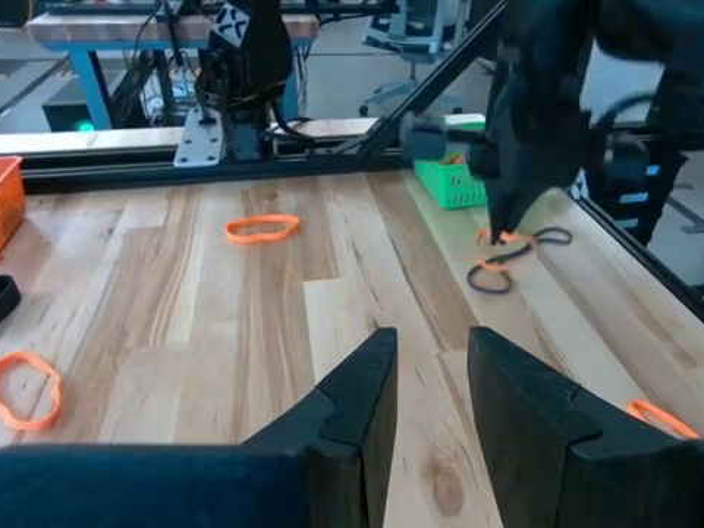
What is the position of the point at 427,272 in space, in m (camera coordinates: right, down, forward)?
(0.069, 0.007, 0.424)

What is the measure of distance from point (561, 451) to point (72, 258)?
482 mm

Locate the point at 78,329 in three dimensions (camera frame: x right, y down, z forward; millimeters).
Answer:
(-205, 49, 376)

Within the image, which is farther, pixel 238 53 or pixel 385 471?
pixel 238 53

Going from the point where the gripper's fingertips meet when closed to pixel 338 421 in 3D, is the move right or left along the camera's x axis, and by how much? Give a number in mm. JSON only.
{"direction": "left", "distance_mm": 22}

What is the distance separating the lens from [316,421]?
63 mm

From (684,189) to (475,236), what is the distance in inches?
95.32

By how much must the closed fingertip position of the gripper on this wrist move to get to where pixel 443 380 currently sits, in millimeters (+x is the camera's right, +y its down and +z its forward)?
(44, 61, 216)

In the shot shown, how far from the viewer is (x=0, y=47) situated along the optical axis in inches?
178.58

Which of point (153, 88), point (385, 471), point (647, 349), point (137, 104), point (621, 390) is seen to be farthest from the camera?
point (153, 88)

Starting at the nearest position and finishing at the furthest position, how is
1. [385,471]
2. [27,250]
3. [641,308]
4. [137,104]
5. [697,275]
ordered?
[385,471] < [641,308] < [27,250] < [697,275] < [137,104]

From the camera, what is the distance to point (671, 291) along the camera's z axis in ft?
1.294

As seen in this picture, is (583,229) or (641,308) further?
(583,229)

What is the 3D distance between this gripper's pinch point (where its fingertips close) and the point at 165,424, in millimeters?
252

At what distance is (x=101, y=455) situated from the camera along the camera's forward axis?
0.118 feet

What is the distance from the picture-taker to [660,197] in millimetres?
662

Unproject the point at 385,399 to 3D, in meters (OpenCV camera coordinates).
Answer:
(0.005, 0.021, 0.073)

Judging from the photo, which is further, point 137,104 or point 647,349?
point 137,104

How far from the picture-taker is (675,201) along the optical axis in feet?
7.143

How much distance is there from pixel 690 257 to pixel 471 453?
79.69 inches

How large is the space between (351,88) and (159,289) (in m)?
3.177

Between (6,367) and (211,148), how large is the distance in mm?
331

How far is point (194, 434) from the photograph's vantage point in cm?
29.8

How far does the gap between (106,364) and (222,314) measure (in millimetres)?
85

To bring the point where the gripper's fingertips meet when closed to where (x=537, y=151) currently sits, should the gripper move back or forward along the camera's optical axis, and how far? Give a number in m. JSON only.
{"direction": "forward", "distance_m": 0.178}

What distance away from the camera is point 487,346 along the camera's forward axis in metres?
0.090

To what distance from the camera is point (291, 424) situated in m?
0.063
